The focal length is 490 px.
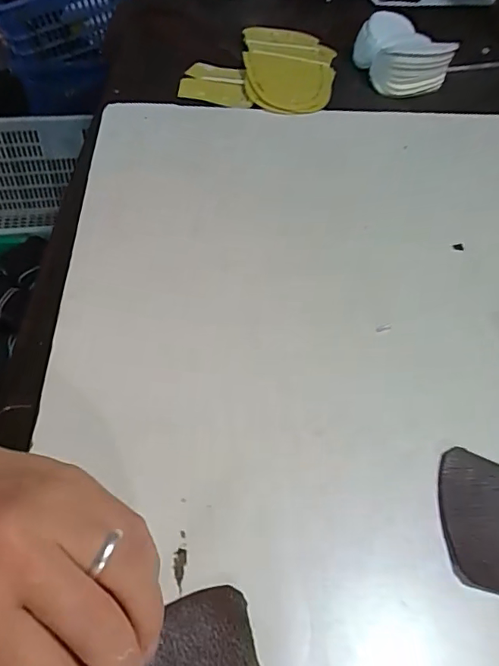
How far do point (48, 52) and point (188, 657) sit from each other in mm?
1659

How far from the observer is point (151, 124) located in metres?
0.481

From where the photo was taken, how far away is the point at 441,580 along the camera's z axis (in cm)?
26.0

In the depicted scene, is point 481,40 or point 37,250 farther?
point 37,250

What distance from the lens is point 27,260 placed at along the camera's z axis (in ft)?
3.278

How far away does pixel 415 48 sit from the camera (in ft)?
1.793

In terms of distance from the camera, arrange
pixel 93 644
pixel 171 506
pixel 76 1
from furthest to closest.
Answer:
pixel 76 1 → pixel 171 506 → pixel 93 644

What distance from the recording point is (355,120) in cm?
50.8

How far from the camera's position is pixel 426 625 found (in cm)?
24.8

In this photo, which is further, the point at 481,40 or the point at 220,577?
the point at 481,40

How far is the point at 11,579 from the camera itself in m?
0.170

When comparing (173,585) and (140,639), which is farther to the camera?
(173,585)

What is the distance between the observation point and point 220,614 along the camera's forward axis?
0.778 feet

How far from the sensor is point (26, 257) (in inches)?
39.13

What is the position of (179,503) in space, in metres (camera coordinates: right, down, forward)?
(-0.038, 0.092, 0.265)

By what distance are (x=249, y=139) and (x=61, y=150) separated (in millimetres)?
1021

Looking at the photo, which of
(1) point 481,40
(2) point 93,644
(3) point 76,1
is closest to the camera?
(2) point 93,644

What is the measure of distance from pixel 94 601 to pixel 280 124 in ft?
1.462

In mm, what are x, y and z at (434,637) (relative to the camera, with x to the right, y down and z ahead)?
(88, 145, 246)

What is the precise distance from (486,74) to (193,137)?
0.414 m

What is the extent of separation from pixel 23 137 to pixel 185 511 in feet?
4.226

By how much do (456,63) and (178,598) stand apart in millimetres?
678

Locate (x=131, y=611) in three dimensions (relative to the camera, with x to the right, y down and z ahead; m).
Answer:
(-0.045, 0.106, 0.188)
